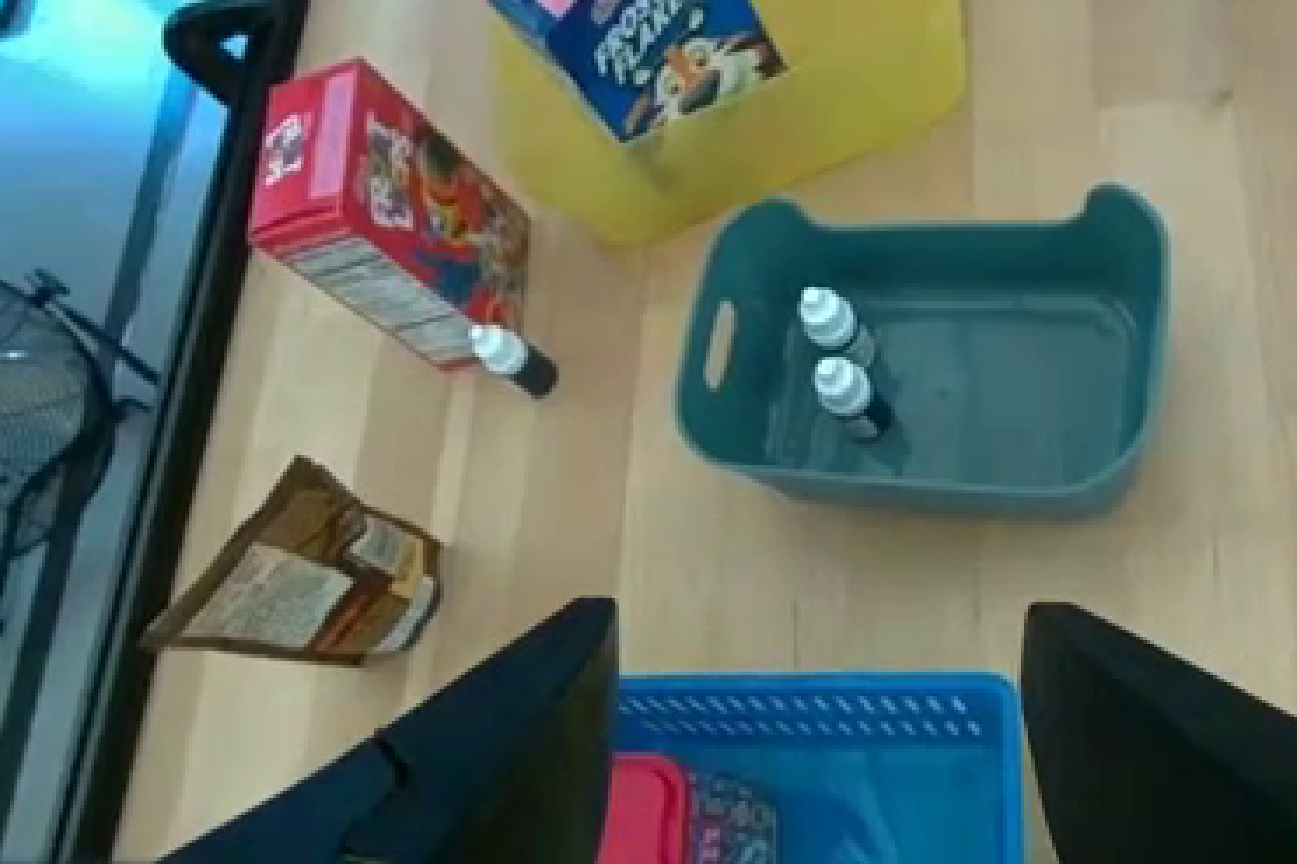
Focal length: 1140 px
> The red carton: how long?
12.4 cm
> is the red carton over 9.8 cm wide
nope
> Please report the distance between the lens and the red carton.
42.7 cm
